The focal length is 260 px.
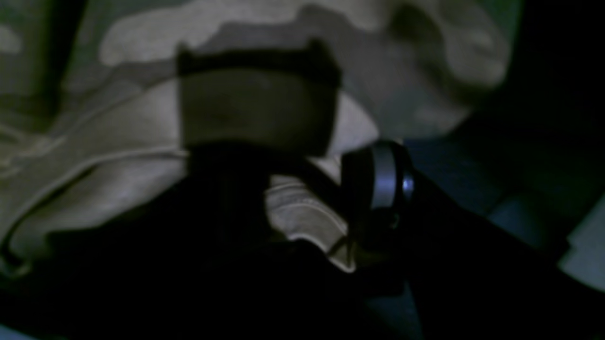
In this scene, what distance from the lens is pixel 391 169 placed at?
0.250ft

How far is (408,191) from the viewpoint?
2.97 inches

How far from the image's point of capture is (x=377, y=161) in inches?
3.02

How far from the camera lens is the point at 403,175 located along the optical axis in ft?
0.250

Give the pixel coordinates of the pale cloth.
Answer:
[118, 142]
